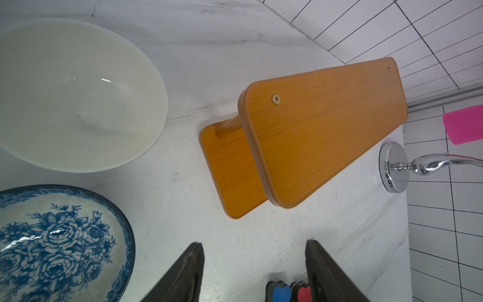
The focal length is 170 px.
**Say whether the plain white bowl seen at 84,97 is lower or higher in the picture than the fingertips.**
higher

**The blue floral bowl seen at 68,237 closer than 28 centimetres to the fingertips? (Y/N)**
Y

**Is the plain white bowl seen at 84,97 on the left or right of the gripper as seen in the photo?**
left

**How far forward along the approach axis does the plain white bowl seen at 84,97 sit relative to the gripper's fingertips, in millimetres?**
about 125 millimetres

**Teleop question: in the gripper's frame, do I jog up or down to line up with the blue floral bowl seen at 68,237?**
down

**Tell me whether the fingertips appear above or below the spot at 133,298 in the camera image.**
above

